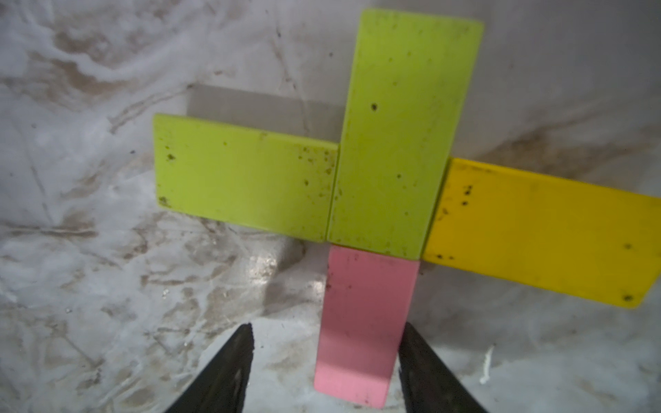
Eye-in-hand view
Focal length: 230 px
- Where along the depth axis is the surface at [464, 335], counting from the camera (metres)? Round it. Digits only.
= 0.09
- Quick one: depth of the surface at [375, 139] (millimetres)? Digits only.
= 64
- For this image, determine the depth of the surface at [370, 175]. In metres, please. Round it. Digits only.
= 0.07
